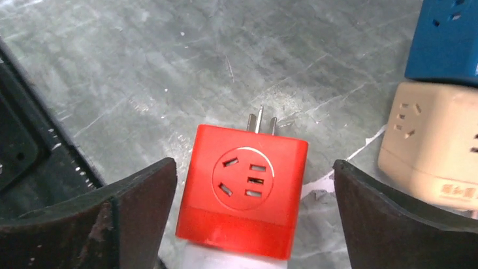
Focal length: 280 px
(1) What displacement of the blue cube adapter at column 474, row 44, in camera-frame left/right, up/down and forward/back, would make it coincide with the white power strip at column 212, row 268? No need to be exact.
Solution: left 4 inches, down 4 inches, forward 1 inch
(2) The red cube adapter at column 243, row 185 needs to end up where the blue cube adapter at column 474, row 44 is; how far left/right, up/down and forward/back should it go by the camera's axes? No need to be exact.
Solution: right 4 inches, up 2 inches, back 1 inch
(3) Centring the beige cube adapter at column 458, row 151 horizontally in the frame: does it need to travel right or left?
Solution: left
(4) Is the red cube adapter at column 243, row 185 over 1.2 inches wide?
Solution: yes
